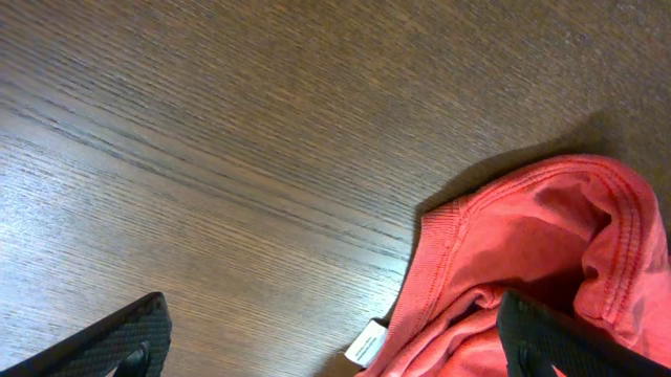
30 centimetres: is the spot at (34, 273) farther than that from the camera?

no

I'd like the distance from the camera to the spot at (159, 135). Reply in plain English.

Roughly 15 centimetres from the viewpoint.

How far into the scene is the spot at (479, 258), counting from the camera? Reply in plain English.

Depth: 19 centimetres.

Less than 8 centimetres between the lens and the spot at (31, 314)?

no

